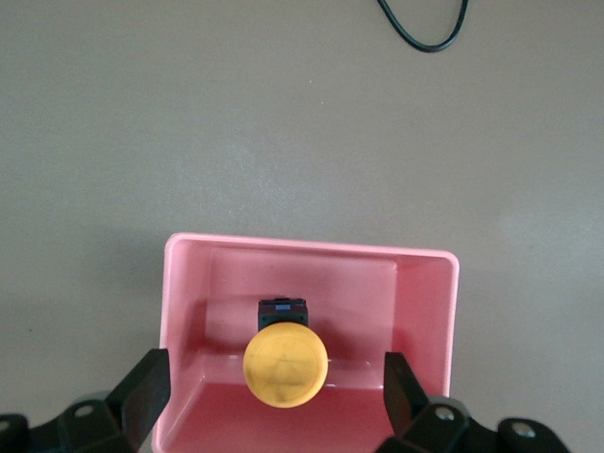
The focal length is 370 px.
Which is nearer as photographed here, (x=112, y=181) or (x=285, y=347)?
(x=285, y=347)

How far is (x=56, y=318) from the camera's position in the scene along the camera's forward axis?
23.5 cm

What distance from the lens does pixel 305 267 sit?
245 millimetres

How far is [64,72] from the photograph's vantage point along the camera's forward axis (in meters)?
0.24

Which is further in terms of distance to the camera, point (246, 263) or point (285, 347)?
point (246, 263)

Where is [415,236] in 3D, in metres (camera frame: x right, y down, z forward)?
(0.077, 0.006, 0.252)

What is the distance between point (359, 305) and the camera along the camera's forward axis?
248 mm

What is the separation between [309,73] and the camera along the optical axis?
0.25 m

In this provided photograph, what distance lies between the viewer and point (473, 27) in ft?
0.84

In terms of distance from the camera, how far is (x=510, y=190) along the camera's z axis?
25.7cm

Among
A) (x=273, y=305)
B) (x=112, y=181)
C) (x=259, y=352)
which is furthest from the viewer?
(x=112, y=181)

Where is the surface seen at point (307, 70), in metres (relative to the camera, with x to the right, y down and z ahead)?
(0.002, -0.107, 0.248)

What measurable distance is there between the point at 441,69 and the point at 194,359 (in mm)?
253

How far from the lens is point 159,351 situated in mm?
143

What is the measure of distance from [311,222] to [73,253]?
15.7 centimetres

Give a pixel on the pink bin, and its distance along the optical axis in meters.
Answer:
(425, 283), 0.210 meters

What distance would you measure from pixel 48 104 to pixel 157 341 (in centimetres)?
17.0

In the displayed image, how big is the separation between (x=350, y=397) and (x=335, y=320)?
0.05m

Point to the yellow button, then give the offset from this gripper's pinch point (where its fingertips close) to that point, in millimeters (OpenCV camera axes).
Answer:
(285, 367), offset (2, 3, 0)
